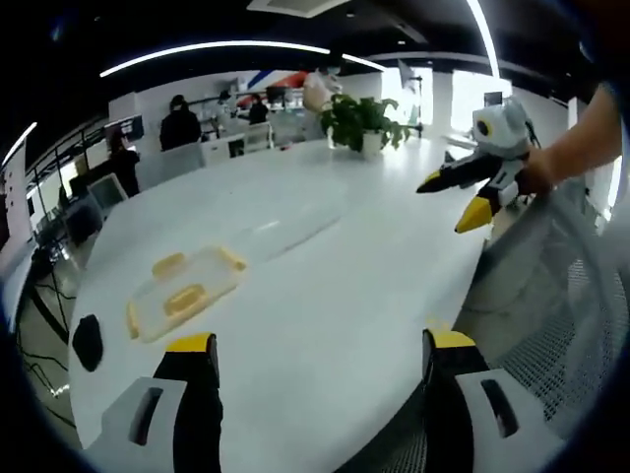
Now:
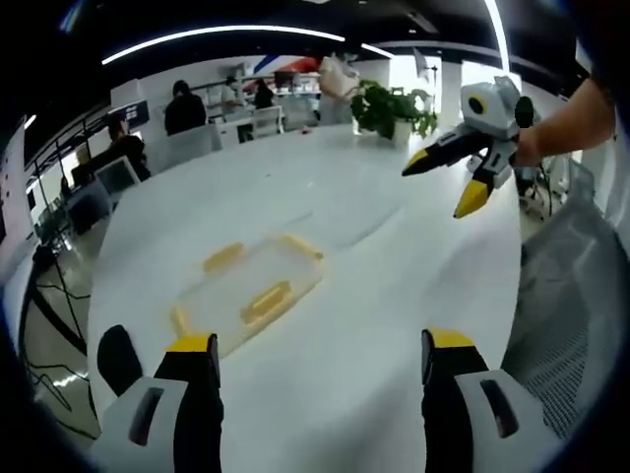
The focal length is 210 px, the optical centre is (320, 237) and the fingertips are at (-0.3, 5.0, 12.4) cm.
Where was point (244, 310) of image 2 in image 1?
[165, 305]
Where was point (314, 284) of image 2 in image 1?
[229, 289]
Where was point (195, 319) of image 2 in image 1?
[143, 311]
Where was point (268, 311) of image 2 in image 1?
[186, 308]
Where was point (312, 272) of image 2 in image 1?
[229, 279]
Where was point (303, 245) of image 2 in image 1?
[228, 256]
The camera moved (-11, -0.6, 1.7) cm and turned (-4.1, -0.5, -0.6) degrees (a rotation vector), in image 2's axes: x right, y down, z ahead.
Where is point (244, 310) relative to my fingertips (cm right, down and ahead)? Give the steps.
Same point in image 1: (165, 305)
Lens distortion: too large to triangulate
Depth by eye ~ 17.8 cm
Right of the camera ~ -7.1 cm
Down from the camera ~ 6.8 cm
From the fingertips = (right, down, depth) - fingertips = (-7.1, 6.8, 17.8) - (-0.3, 5.0, 12.4) = (-6.8, 1.8, 5.4) cm
Between the fingers? no
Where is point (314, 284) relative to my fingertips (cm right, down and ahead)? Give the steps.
Same point in image 1: (229, 289)
Lens distortion: too large to triangulate
Depth by eye ~ 24.1 cm
Right of the camera = (x - centre x) * depth / focal length = (314 - 320) * 24.1 / 210 = -0.7 cm
Down from the camera = (y - centre y) * depth / focal length = (284 - 237) * 24.1 / 210 = 5.4 cm
From the fingertips = (right, down, depth) - fingertips = (-0.7, 5.4, 24.1) - (-0.3, 5.0, 12.4) = (-0.4, 0.4, 11.7) cm
Between the fingers? no
